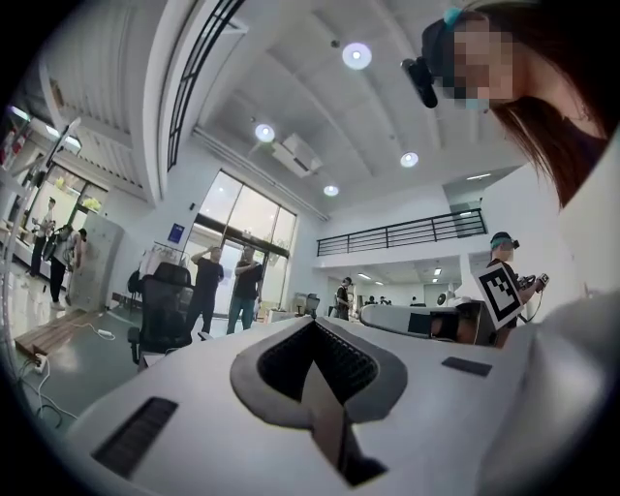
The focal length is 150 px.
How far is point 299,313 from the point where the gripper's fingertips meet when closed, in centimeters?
480.1

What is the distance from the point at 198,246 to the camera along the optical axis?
3552 millimetres

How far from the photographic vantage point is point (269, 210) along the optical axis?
558.9cm

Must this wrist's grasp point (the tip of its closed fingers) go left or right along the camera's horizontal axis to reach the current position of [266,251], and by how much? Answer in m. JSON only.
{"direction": "left", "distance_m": 1.639}

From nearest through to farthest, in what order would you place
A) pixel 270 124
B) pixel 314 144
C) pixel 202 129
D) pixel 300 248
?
pixel 202 129 < pixel 270 124 < pixel 314 144 < pixel 300 248

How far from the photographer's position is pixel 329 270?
658.5cm

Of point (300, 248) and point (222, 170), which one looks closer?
point (222, 170)

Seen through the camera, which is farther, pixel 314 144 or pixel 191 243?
pixel 314 144

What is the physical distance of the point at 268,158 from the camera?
5143mm

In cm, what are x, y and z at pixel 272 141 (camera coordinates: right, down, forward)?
(-121.2, -327.7, 392.5)

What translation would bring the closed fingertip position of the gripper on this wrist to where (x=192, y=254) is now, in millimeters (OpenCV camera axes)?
(-3324, 168, 3298)

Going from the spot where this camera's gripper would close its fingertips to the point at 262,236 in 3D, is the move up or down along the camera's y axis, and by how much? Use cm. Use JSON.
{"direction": "up", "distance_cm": 40.2}

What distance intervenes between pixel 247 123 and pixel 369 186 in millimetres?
5464

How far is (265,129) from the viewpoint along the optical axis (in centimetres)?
325.6

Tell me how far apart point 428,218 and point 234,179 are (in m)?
6.693

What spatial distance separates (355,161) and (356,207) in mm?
1963

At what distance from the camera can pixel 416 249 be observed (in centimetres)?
394.9

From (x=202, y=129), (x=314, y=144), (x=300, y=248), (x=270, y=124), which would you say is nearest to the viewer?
(x=202, y=129)

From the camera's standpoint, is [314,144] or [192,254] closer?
[192,254]

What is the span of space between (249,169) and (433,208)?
633.6 cm

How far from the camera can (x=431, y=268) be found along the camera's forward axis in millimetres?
4605

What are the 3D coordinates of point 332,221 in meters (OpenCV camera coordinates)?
(1.020, -1.201, 6.881)

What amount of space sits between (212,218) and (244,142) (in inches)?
118.79

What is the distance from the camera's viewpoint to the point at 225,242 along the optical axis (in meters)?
4.204

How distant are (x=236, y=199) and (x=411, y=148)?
6561mm

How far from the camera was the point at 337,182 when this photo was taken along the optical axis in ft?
20.644

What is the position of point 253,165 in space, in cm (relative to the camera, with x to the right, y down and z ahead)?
(-193.0, -270.5, 430.4)
